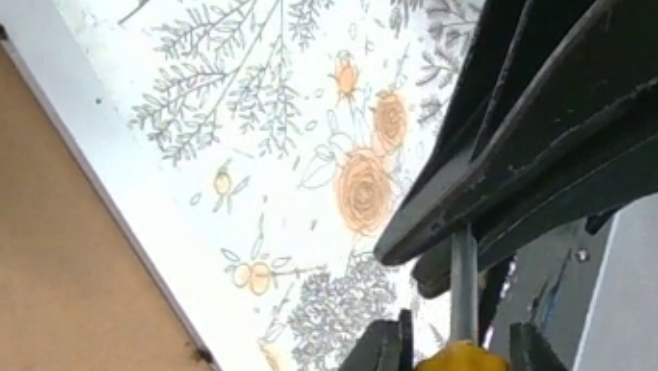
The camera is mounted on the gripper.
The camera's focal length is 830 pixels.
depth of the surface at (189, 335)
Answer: 28.7 cm
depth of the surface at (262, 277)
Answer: 34.2 cm
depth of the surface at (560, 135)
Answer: 15.7 cm
